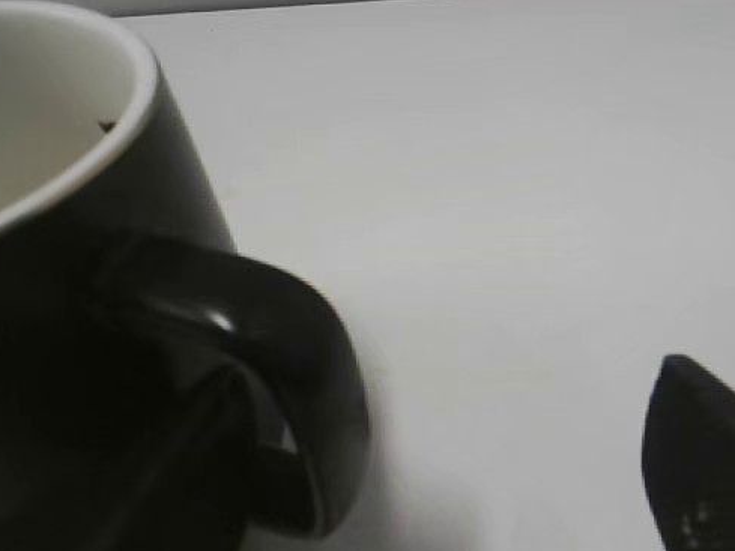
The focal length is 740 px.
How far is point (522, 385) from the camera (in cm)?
17.1
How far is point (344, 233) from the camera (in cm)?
21.1
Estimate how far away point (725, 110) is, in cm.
25.6
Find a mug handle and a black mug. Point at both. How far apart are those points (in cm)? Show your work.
Mug handle: pixel (229, 304), depth ≈ 9.0 cm
Black mug: pixel (122, 314), depth ≈ 9.3 cm
Offset across the image ≈ 1.4 cm
Depth offset = 9.3 − 9.0 = 0.3 cm
Straight-line distance = √(offset across the image² + depth offset²) = √(1.4² + 0.3²) = 1.4 cm
